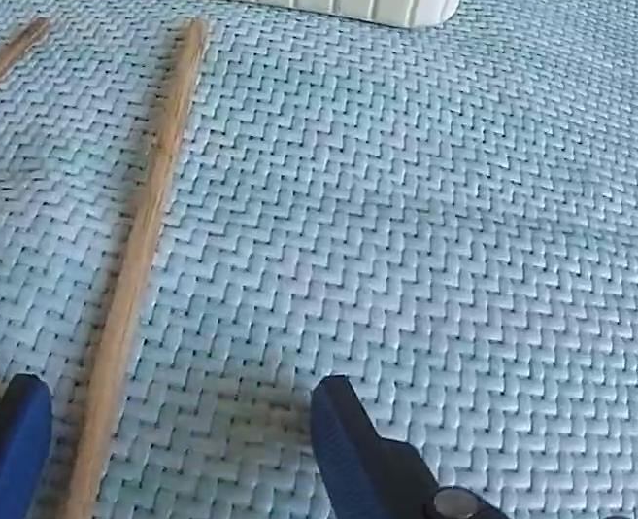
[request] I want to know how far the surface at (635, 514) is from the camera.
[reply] 124 millimeters.
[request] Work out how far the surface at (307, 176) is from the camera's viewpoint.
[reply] The surface at (307, 176) sits about 169 millimeters away.
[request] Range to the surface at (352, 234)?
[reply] The surface at (352, 234) sits about 159 millimeters away.
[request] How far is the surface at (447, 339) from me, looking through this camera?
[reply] It's roughly 145 millimeters from the lens.
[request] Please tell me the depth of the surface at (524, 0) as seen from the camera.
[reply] Somewhere near 249 millimeters.
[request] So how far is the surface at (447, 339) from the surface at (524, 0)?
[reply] 184 millimeters
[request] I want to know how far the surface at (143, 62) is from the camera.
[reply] Somewhere near 183 millimeters.
